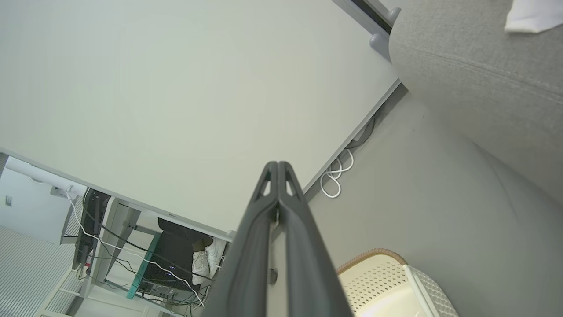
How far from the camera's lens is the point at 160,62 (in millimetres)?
608

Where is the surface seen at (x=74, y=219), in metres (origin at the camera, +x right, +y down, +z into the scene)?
(-1.012, 0.307, 1.019)

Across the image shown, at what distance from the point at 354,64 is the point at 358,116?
17.6 cm

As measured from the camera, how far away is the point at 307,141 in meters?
0.786

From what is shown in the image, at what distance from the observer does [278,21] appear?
58.0cm

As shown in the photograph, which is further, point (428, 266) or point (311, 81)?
point (311, 81)

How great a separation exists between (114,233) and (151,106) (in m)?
0.836

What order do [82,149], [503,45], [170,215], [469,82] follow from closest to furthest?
[503,45] → [469,82] → [82,149] → [170,215]

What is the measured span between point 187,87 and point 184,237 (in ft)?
4.892

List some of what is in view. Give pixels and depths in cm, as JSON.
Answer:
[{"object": "seat", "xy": [480, 66], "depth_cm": 20.2}, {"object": "basket", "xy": [391, 281], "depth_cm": 47.2}]

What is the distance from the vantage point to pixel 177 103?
2.212 ft

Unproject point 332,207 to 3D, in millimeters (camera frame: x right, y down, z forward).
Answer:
(202, 190, 823)

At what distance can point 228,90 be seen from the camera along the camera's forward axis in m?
0.665

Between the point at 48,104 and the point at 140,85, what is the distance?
31.2 centimetres

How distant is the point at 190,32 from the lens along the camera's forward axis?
57.5 centimetres

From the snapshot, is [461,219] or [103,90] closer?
[461,219]

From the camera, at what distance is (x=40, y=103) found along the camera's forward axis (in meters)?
0.632

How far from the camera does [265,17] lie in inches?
22.54
